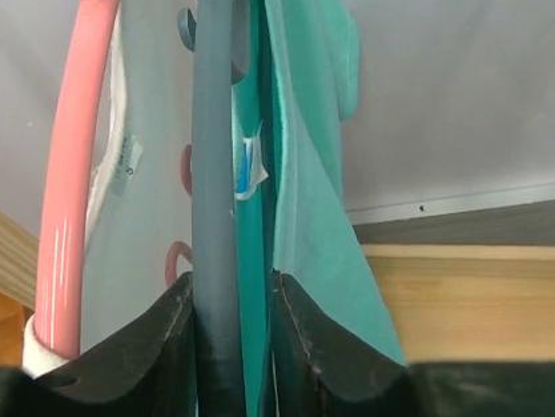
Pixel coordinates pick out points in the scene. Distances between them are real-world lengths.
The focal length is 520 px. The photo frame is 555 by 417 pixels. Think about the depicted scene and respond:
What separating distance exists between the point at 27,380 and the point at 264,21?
201 millimetres

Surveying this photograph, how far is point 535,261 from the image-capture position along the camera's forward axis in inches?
21.68

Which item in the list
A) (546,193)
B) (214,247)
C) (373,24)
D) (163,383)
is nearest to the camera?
(163,383)

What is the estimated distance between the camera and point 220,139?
0.451ft

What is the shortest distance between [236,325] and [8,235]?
0.307 m

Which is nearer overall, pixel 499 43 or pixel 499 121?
pixel 499 43

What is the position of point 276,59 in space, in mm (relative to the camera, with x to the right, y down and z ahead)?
(-1, -60, 212)

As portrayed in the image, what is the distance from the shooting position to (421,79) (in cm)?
49.6

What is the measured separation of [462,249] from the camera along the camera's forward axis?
56.5 centimetres

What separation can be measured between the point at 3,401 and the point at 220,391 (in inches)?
3.34

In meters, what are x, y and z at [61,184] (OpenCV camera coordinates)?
(-0.059, -0.007, 0.139)

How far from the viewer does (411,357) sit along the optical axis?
0.555 meters

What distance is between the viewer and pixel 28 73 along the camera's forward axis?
0.461 metres

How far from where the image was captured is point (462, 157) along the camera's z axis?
0.601m

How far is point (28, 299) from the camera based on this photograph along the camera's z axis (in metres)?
0.387

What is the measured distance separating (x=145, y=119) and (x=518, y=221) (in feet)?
1.834

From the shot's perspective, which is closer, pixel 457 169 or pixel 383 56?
pixel 383 56

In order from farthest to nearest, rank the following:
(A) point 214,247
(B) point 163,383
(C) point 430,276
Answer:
(C) point 430,276, (A) point 214,247, (B) point 163,383

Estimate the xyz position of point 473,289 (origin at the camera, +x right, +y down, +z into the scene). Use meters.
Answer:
(0.213, 0.089, 0.583)

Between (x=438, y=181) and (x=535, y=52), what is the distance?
19.7cm

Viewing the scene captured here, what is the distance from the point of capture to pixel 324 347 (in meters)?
0.089

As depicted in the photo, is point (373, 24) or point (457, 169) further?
point (457, 169)

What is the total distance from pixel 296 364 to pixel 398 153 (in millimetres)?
530
